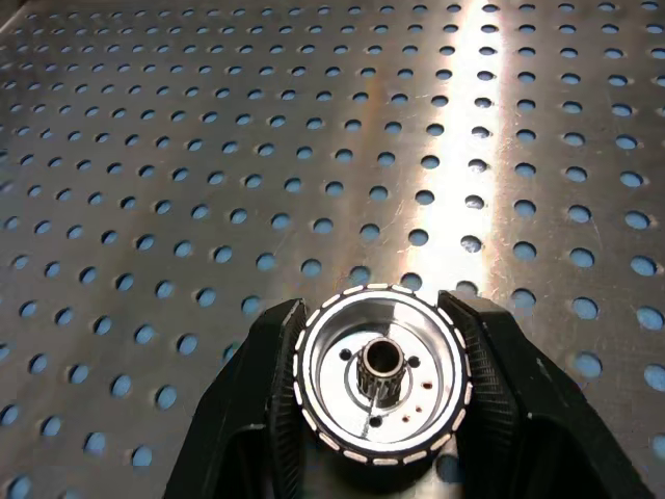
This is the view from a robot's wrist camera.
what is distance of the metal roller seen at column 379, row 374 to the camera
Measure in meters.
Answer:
Close to 0.083m.
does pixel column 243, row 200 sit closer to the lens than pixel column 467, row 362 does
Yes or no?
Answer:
no
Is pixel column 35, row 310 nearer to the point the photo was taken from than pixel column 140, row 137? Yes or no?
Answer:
yes
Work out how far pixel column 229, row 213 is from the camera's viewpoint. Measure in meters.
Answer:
That's 0.146m.
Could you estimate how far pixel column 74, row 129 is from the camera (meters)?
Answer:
Its depth is about 0.186m.
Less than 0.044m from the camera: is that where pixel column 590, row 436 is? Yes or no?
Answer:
no
